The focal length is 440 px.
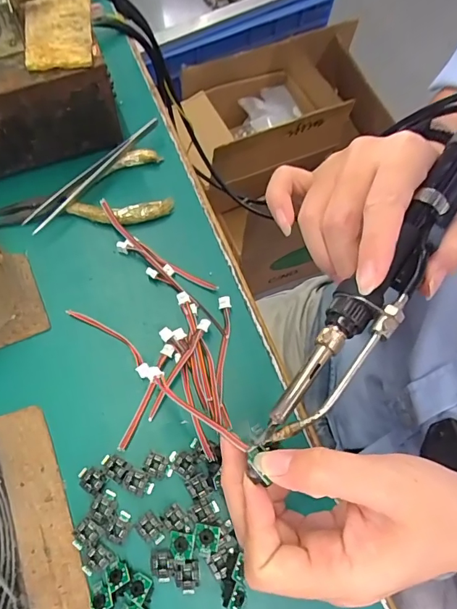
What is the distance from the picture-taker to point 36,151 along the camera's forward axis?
1.087 ft

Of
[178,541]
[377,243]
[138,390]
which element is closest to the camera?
[377,243]

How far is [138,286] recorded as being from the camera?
12.38 inches

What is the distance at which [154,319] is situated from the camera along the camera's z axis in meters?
0.303

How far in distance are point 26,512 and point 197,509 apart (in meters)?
0.105

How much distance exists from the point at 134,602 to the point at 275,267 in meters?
0.856

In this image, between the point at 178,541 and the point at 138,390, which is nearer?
the point at 178,541

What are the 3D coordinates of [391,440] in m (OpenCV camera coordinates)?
(0.133, 0.113, 0.357)

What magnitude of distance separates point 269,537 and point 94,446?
0.140m

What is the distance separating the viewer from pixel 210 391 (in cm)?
28.0

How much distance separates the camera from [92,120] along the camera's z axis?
328 mm

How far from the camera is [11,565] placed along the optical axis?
0.222 m

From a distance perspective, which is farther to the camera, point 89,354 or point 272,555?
point 89,354

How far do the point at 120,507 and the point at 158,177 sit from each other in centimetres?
24.5

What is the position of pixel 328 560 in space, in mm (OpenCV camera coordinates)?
(39, 100, 161)

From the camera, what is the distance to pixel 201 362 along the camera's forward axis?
11.27 inches

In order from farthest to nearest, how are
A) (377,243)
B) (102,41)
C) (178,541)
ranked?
(102,41) → (178,541) → (377,243)

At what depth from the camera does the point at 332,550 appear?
0.165 meters

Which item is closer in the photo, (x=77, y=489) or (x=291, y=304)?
(x=77, y=489)

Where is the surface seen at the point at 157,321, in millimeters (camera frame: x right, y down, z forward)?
(-50, 13, 302)

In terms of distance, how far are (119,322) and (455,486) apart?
0.718 feet

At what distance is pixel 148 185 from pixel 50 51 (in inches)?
4.00

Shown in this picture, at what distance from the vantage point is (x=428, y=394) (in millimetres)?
293
